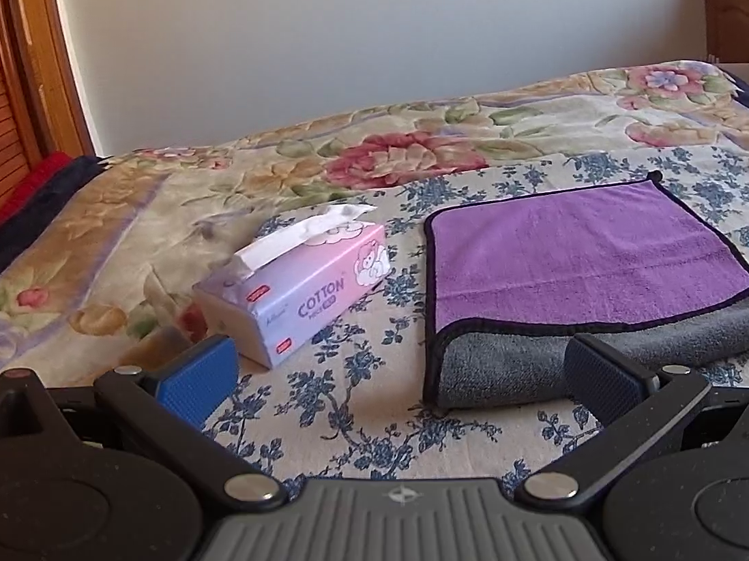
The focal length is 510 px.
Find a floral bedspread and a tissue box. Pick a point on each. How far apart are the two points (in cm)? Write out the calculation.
Floral bedspread: pixel (98, 294), depth ≈ 53.9 cm
Tissue box: pixel (272, 309), depth ≈ 36.0 cm
Difference in the image plane ≈ 28.1 cm
Depth difference = 53.9 - 36.0 = 17.9 cm
Straight-line distance = √(difference in the image plane² + depth difference²) = √(28.1² + 17.9²) = 33.3 cm
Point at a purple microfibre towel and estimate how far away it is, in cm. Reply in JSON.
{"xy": [606, 254], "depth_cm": 43.8}
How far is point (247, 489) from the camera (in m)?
0.059
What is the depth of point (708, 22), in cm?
165.5
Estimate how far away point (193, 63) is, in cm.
170.5
